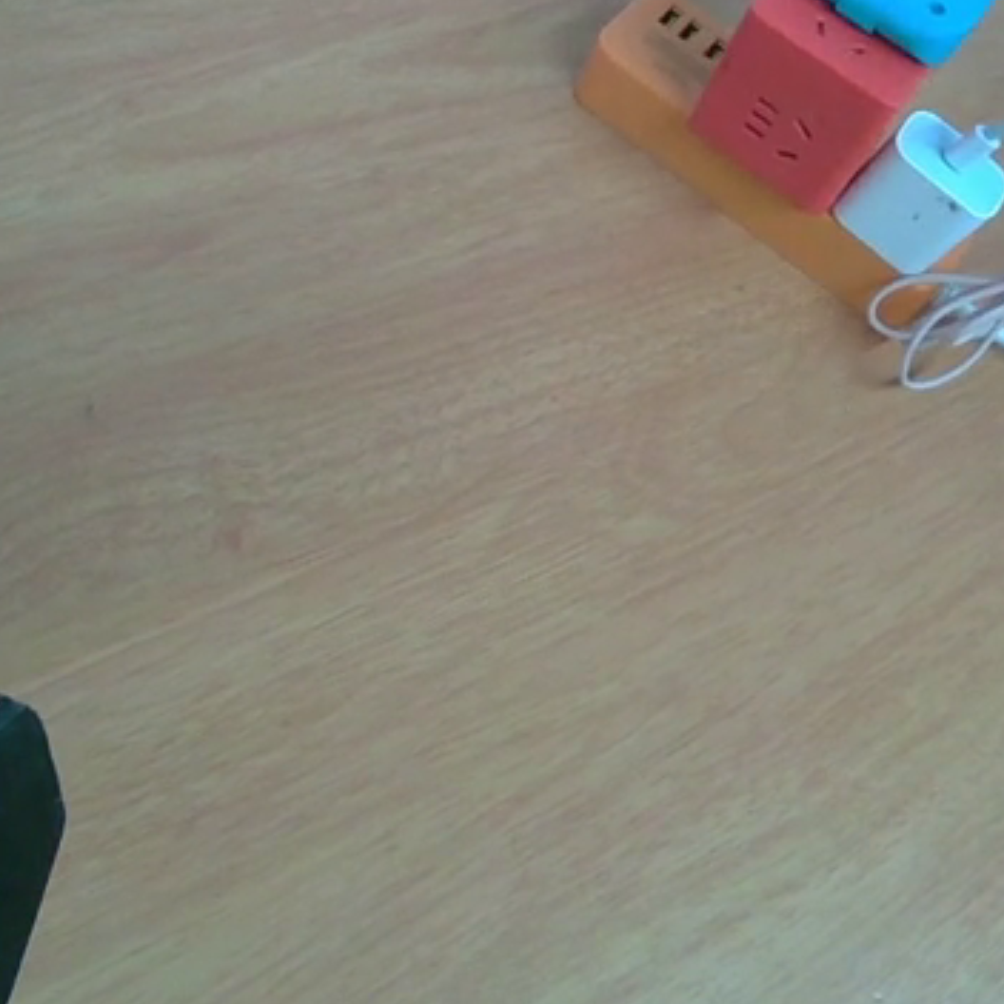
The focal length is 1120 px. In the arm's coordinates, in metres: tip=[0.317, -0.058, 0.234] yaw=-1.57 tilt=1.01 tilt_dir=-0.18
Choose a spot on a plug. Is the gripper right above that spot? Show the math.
Plug: pixel (936, 183)
Spot straight below the gripper: (320, 926)
Gap right in the image: about 0.167 m
Gap up in the image: about 0.225 m
Image right, in the arm's axes = (cos(yaw), sin(yaw)) = (cos(-1.57), sin(-1.57)) = (0.001, -1.000)
Image up, in the arm's axes = (-sin(yaw), cos(yaw)) = (1.000, 0.001)
Move = gap right * image right + gap up * image up = 0.167 * (0.001, -1.000) + 0.225 * (1.000, 0.001) = (0.225, -0.167) m
Goal = tip + move = (0.317, -0.058) + (0.225, -0.167) = (0.542, -0.225) m
Length of the move = sqrt(0.225^2 + (-0.167)^2) = 0.280 m
Lined up (within 0.02 m)? 0.280 >= 0.02, so no
